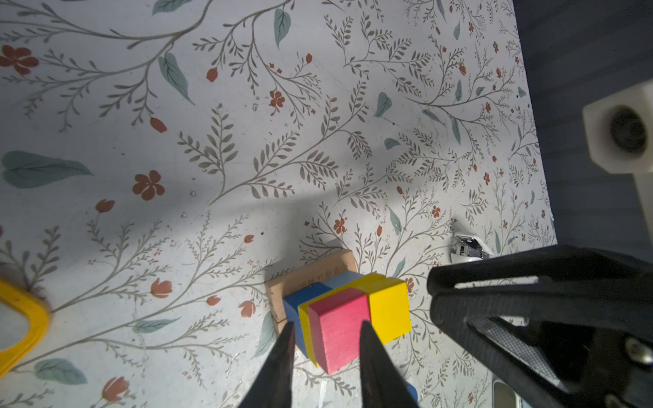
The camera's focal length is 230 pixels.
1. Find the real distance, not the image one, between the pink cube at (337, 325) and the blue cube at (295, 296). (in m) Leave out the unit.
0.052
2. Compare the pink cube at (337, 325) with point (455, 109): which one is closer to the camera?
pink cube at (337, 325)
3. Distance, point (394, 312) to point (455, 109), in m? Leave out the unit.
0.284
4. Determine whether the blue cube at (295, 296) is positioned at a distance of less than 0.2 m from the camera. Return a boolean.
true
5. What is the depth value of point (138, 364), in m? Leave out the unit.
0.136
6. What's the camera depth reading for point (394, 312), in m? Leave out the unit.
0.137
